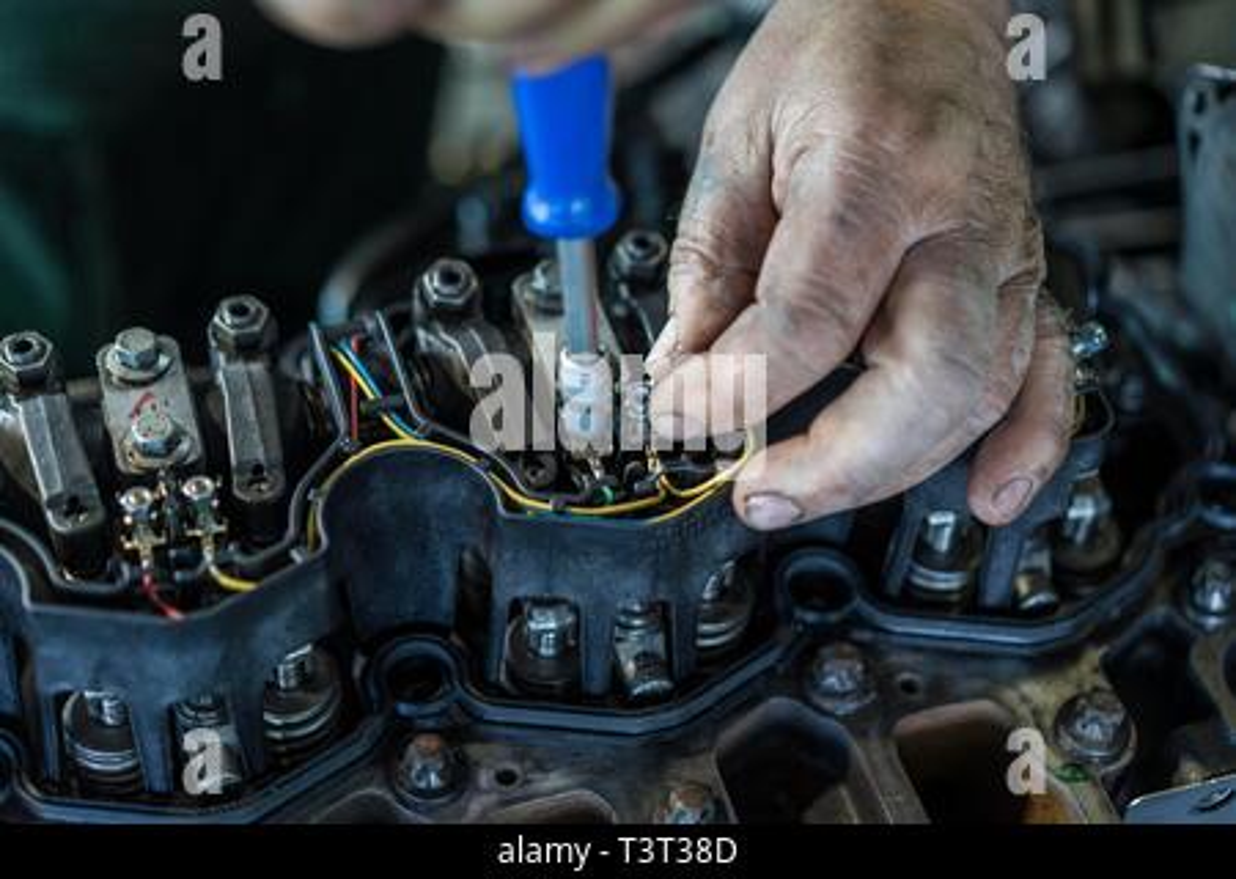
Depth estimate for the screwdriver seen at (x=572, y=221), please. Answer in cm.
The z-distance from the camera to the screwdriver seen at (x=572, y=221) is 75.5 centimetres.

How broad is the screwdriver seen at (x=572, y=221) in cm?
The screwdriver seen at (x=572, y=221) is roughly 2.7 centimetres across.

